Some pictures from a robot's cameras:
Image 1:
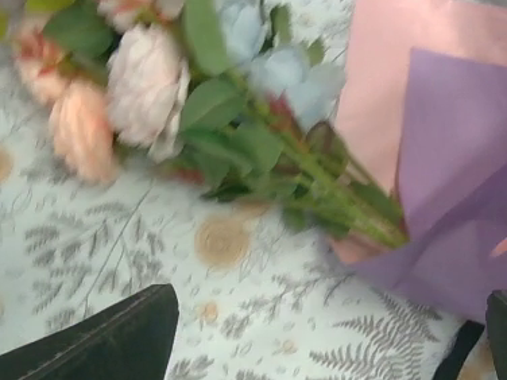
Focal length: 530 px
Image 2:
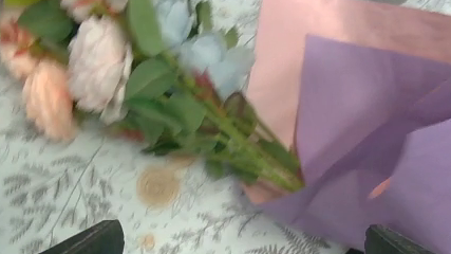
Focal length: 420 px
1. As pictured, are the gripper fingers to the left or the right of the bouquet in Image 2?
right
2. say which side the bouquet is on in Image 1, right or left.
left
